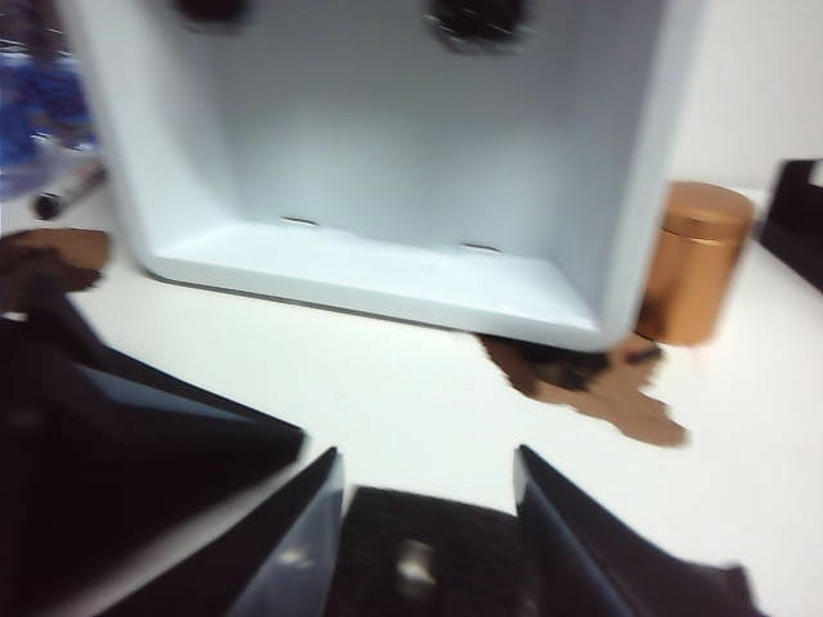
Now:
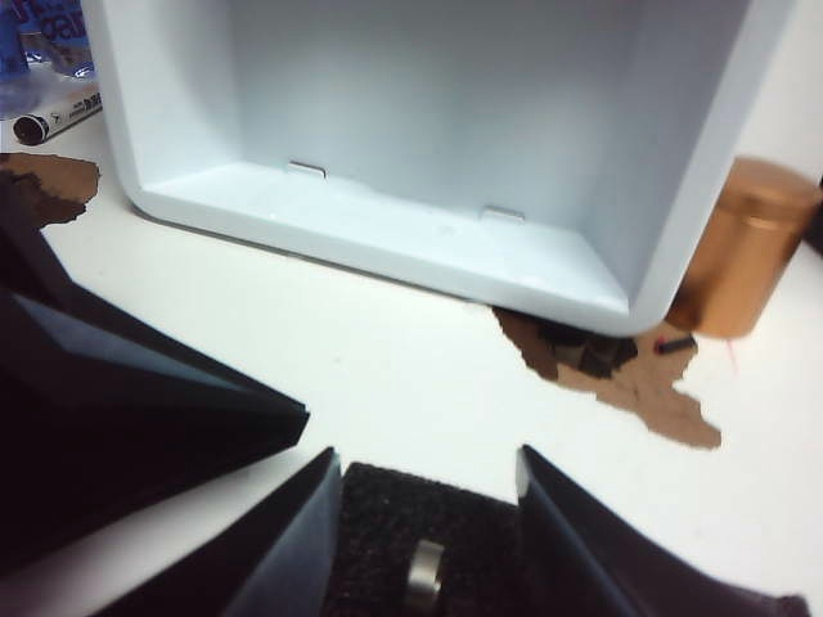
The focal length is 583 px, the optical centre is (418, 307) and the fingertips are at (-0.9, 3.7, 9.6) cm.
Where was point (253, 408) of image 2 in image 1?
[263, 435]
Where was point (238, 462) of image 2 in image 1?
[252, 479]
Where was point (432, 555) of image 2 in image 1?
[423, 553]
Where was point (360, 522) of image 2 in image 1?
[364, 535]
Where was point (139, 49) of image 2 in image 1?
[142, 130]
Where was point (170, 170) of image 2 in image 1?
[177, 235]
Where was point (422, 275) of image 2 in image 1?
[411, 311]
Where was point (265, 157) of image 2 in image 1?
[260, 216]
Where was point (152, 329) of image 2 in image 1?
[177, 380]
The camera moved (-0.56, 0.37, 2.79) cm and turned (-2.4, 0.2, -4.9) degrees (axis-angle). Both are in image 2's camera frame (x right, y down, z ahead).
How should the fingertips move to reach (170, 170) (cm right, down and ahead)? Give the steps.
In image 1: (177, 235)
Lens distortion: small
With the camera's turn undone = (177, 235) rotated by (2.4, -0.2, 4.9) degrees = (181, 189)
Parallax in y = 189 - 170 = 19 px
Pixels from centre = 189 - 307 = -118 px
Depth = (focal length × move down - pixels from centre × move ahead) / parallax = (583 × 0.37 - (-118) × 2.79) / 19 = (215.71 - (-329.22)) / 19 = 544.93 / 19 = 28.7 cm
Right of the camera = (x - centre x) × depth / focal length = (170 - 418) × 28.7 / 583 = -12.2 cm
Down from the camera = (y - centre y) × depth / focal length = (170 - 307) × 28.7 / 583 = -6.7 cm
From the fingertips = (right, down, depth) - fingertips = (-12.2, -6.7, 28.7) - (-0.9, 3.7, 9.6) = (-11.3, -10.4, 19.1) cm
Would closing now pinch that exact spot? no
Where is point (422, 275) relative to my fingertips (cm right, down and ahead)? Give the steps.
In image 1: (411, 311)
Lens distortion: small
With the camera's turn undone = (411, 311) rotated by (2.4, -0.2, 4.9) degrees = (410, 286)
Parallax in x = 410 - 422 = -12 px
Pixels from centre = 410 - 418 = -8 px
Depth = (focal length × move right - pixels from centre × move ahead) / parallax = (583 × (-0.56) - (-8) × 2.79) / (-12) = (-326.48 - (-22.32)) / (-12) = -304.16 / (-12) = 25.3 cm
Right of the camera = (x - centre x) × depth / focal length = (422 - 418) × 25.3 / 583 = 0.2 cm
Down from the camera = (y - centre y) × depth / focal length = (275 - 307) × 25.3 / 583 = -1.4 cm
From the fingertips = (right, down, depth) - fingertips = (0.2, -1.4, 25.3) - (-0.9, 3.7, 9.6) = (1.1, -5.1, 15.7) cm
Would closing now pinch that exact spot? no
